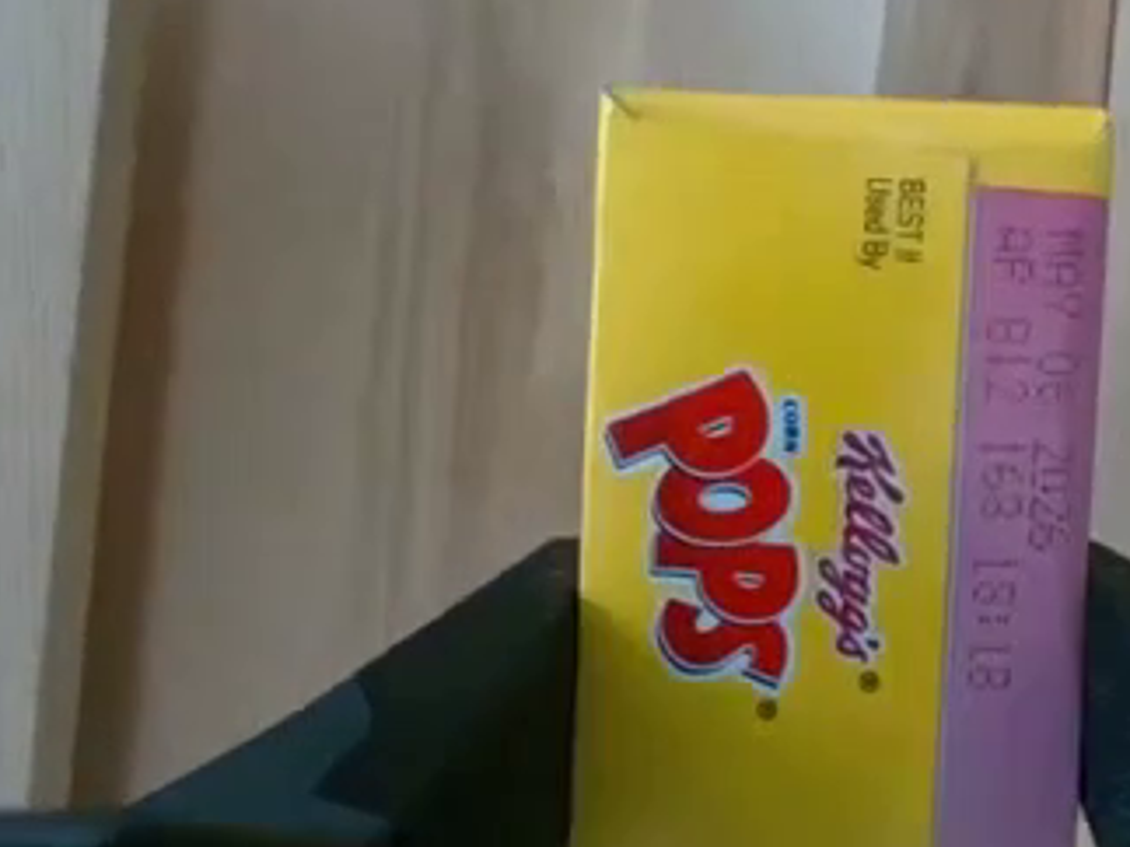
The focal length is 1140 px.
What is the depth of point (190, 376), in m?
0.21
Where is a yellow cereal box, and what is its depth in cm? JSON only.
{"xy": [851, 243], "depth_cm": 9.1}
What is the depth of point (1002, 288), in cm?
9.1
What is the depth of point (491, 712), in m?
0.07
